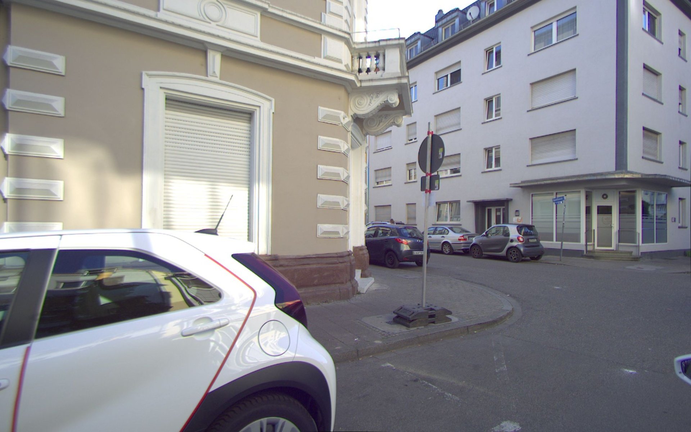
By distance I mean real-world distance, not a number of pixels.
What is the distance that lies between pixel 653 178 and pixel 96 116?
2029cm

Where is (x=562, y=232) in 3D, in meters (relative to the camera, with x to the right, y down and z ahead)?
(10.01, 0.63, 16.54)

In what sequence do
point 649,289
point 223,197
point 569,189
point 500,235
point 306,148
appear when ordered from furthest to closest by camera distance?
point 569,189 → point 500,235 → point 649,289 → point 306,148 → point 223,197

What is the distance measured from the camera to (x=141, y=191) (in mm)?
5203

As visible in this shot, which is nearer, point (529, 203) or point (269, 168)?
point (269, 168)

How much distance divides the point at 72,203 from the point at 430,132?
516cm

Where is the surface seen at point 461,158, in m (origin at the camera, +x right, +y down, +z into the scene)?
(6.84, -3.49, 21.41)

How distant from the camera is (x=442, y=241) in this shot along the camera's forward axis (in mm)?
18085

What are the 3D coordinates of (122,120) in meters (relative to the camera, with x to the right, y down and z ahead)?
(-3.23, -1.35, 5.07)

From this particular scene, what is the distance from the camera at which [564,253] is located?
16.4 metres

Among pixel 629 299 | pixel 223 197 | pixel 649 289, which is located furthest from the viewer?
pixel 649 289

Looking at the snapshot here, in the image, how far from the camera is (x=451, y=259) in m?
13.9

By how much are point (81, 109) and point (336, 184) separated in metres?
4.11

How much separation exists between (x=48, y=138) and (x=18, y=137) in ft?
0.93

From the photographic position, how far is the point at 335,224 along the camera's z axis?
696cm

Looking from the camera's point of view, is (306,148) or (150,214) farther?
(306,148)

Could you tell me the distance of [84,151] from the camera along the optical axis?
15.9 ft

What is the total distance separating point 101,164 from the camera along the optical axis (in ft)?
16.2

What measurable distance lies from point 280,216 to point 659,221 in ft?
63.4

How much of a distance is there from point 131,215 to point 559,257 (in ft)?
50.5

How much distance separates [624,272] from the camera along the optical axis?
10.8 meters

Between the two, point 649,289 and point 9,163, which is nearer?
point 9,163

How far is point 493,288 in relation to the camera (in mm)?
8568
